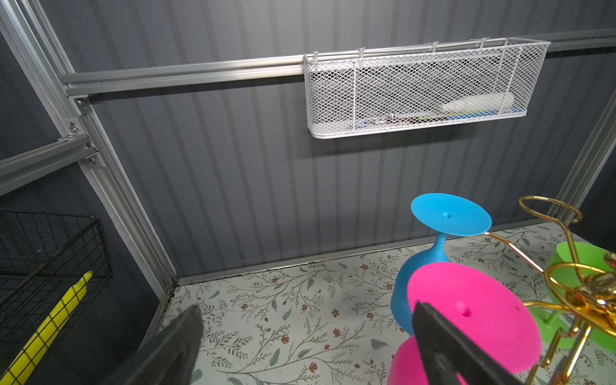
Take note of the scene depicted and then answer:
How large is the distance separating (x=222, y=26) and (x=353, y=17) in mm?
235

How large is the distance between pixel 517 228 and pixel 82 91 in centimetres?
108.2

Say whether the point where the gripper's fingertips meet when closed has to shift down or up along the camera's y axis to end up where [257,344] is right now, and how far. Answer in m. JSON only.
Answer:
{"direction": "down", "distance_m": 0.236}

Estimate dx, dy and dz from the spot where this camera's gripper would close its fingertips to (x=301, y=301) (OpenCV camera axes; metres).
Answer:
(-0.015, 0.188, 0.408)

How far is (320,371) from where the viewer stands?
38.7cm

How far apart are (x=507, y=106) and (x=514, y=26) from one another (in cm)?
18.8

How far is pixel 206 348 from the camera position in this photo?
17.05 inches

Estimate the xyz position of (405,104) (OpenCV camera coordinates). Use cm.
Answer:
(18.4, -15.5, 40.5)

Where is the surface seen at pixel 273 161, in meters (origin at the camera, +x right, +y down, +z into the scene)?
(-0.081, -0.068, 0.501)

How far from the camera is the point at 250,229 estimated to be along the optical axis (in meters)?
0.579

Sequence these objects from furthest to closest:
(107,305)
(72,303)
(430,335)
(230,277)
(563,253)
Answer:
(230,277) > (107,305) > (563,253) > (72,303) > (430,335)

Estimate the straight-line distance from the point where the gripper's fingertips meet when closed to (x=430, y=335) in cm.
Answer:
4.9

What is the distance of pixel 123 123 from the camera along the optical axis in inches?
16.80

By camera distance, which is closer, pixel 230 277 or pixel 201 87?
pixel 201 87

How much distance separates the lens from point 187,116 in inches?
17.11

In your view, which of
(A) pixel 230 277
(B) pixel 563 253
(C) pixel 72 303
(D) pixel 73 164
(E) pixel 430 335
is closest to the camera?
(E) pixel 430 335

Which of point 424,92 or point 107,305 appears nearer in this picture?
point 424,92

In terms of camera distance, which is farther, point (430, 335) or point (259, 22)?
point (259, 22)

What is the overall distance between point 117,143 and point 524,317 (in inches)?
25.08

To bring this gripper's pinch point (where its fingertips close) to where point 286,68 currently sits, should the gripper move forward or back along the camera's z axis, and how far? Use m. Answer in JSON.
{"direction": "forward", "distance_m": 0.305}

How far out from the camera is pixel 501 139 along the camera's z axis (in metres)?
0.550

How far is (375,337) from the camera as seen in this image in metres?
0.426

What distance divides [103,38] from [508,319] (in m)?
0.625

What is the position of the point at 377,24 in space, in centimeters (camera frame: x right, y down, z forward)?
(13.0, -29.5, 40.3)

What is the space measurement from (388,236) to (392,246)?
0.130 feet

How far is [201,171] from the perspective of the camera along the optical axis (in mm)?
491

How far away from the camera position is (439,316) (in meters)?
0.082
